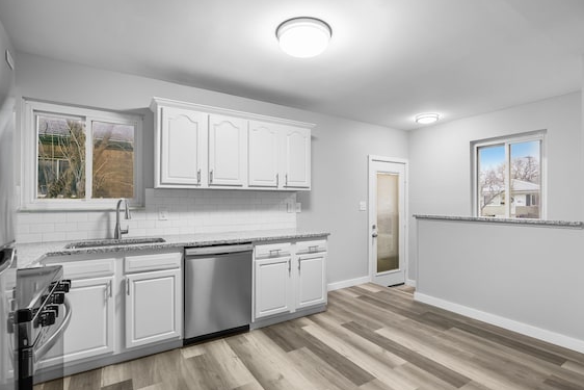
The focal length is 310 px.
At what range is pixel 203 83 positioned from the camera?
3406 millimetres

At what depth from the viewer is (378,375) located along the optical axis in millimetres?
2240

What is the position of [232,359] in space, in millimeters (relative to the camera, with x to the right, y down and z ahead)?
(-476, 1317, 2527)

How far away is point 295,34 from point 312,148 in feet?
7.22

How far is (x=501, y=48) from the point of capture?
256 centimetres

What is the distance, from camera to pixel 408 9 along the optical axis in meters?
2.05

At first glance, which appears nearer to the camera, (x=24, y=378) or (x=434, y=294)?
(x=24, y=378)

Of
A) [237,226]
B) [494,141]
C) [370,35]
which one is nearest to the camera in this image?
[370,35]

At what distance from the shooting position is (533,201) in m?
4.03

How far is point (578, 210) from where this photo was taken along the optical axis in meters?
3.52

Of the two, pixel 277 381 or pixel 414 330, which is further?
pixel 414 330

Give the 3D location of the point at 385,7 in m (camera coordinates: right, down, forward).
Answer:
(0.62, -1.24, 2.03)

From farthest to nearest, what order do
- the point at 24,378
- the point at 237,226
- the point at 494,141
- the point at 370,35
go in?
the point at 494,141 → the point at 237,226 → the point at 370,35 → the point at 24,378

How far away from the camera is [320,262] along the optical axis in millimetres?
3554

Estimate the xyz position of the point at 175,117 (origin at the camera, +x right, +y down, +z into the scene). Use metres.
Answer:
(-1.11, -0.74, 3.01)

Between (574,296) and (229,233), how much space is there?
129 inches

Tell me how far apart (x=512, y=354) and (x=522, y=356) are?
0.06 m

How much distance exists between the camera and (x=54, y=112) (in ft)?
9.48

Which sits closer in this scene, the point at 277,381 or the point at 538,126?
the point at 277,381

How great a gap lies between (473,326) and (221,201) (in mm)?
2960

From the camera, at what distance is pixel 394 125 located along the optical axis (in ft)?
16.8

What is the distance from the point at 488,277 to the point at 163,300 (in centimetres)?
316

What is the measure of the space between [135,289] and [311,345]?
1.54 m
